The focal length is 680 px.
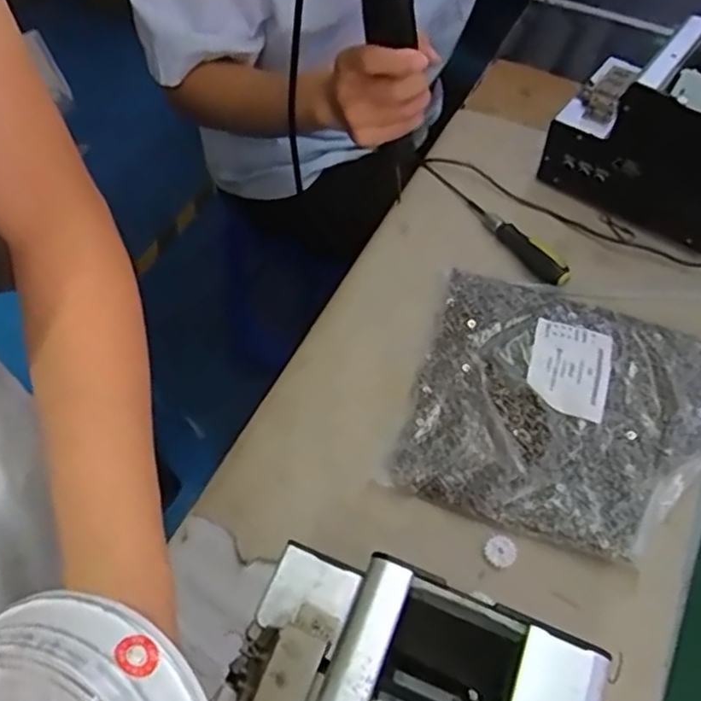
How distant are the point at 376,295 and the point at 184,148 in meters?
0.97

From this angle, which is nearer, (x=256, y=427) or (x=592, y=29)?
(x=256, y=427)

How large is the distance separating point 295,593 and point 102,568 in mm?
117

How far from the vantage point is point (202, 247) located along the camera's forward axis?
1124mm

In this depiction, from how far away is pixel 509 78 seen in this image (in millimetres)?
748

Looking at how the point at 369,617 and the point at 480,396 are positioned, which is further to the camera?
the point at 480,396

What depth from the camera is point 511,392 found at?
1.694 feet

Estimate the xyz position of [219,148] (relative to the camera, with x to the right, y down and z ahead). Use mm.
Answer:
(-176, -273, 897)

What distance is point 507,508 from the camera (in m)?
0.49

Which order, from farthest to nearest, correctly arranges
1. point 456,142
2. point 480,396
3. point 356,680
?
1. point 456,142
2. point 480,396
3. point 356,680

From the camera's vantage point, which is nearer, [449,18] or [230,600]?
[230,600]

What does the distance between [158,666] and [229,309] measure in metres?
0.82

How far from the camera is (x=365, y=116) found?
0.54 meters

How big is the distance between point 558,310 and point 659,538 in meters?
0.18

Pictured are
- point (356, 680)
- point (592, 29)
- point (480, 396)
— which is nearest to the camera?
point (356, 680)

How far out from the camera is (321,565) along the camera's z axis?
417 millimetres

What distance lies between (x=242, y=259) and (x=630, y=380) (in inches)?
27.31

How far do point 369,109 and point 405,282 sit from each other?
0.505 feet

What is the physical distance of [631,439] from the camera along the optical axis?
19.69 inches

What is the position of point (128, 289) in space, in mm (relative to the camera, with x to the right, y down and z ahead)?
(-124, -34, 376)

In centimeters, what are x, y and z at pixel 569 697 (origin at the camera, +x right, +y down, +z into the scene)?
(10.0, 15.7, 32.6)

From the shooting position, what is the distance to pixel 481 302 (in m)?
0.57

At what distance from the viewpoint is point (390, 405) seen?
54.1 cm
